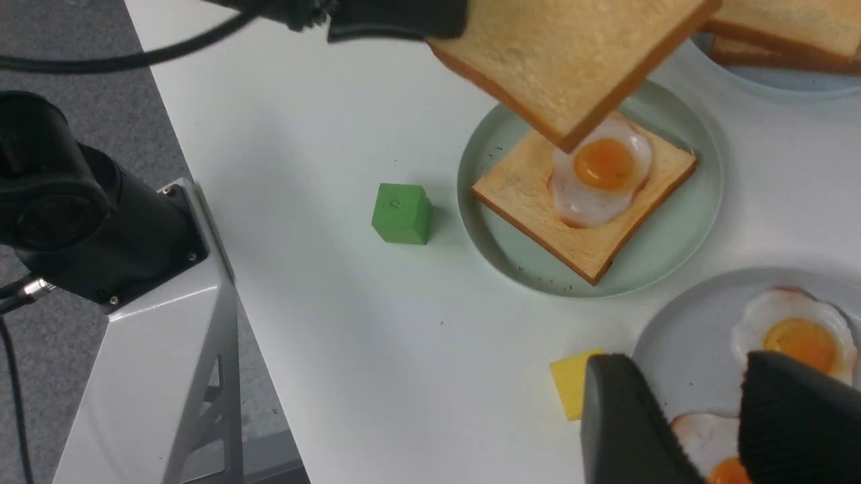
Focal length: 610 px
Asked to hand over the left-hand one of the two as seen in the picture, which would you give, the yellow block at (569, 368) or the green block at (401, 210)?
The green block
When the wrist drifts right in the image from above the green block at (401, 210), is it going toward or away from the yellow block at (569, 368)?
Toward
